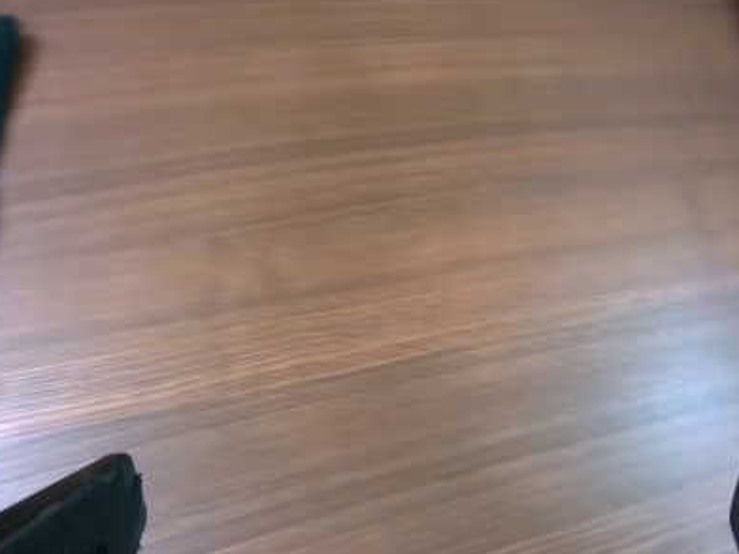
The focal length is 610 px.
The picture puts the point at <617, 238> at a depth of 17.6 inches.
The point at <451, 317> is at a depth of 16.1 inches.
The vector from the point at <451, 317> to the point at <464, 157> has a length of 4.9 inches.
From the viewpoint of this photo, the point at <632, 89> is 19.6 inches away.
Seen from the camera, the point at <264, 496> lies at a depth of 14.0 inches.
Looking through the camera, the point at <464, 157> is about 17.8 inches away.
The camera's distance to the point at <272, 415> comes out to 14.6 inches.
